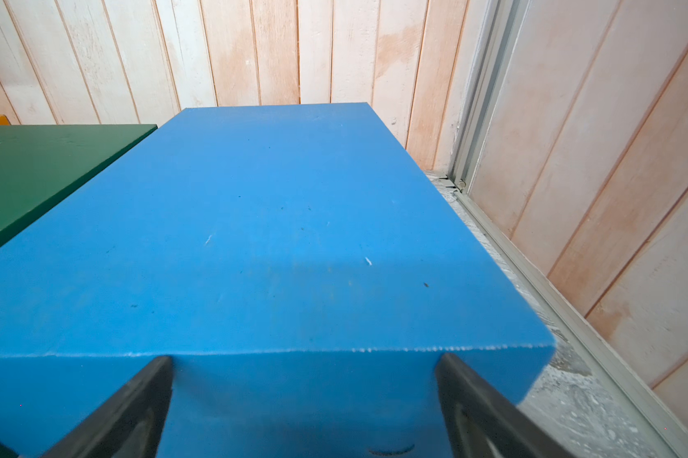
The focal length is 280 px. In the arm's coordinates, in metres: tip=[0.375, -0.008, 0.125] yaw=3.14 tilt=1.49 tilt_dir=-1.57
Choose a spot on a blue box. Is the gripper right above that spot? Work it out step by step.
Blue box: at (247, 235)
Going straight down, the gripper lands at: (309, 372)
Error right in the image ≈ -0.031 m
Error up in the image ≈ 0.061 m
Image right, in the arm's axes = (cos(yaw), sin(yaw)) = (cos(3.14), sin(3.14)) = (-1.000, 0.002)
Image up, in the arm's axes = (-sin(yaw), cos(yaw)) = (-0.002, -1.000)
Move = error right * image right + error up * image up = -0.031 * (-1.000, 0.002) + 0.061 * (-0.002, -1.000) = (0.031, -0.061) m
Target = tip + move = (0.375, -0.008) + (0.031, -0.061) = (0.406, -0.069) m
Distance to move = sqrt(0.031^2 + (-0.061)^2) = 0.068 m
Lined up (within 0.02 m)? 0.068 >= 0.02, so no
